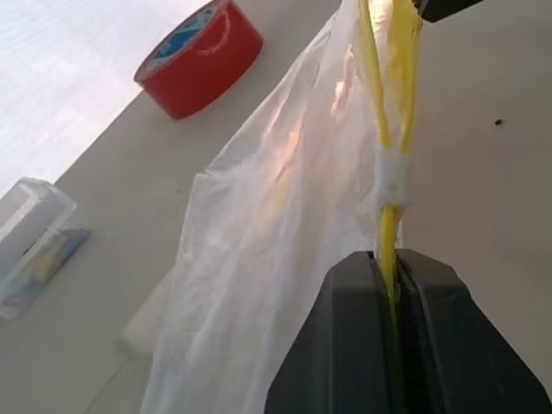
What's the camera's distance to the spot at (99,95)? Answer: approx. 83.2 centimetres
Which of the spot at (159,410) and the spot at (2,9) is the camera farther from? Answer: the spot at (2,9)
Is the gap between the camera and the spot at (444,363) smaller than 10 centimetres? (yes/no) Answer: yes
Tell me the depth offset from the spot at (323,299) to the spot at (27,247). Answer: approx. 41.2 centimetres
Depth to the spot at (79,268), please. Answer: approx. 45.6 centimetres
